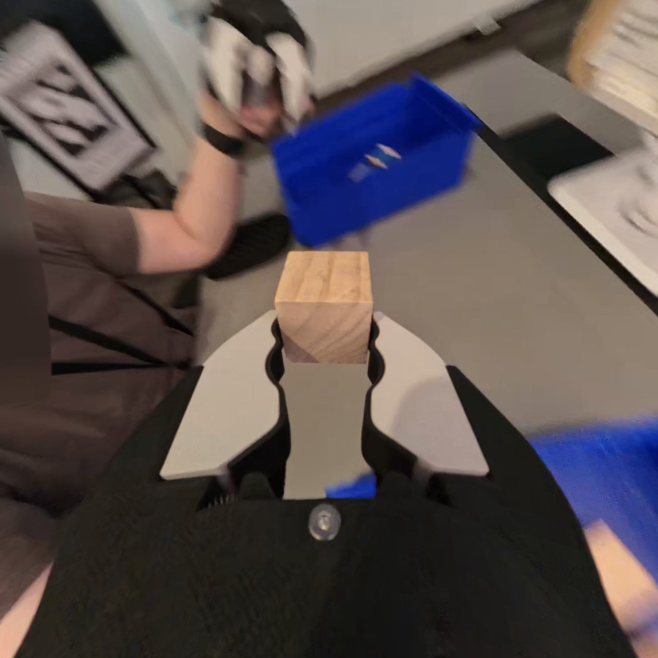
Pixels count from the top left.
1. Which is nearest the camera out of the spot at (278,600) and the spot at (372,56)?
spot at (278,600)
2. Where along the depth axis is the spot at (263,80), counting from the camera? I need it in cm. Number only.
28.9
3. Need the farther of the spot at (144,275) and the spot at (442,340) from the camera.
spot at (144,275)
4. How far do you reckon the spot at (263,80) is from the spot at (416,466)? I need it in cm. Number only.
37.9
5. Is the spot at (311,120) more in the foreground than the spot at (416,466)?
No.
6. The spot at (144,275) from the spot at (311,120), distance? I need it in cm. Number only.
243.7
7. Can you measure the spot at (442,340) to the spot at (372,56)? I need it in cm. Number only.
296.3
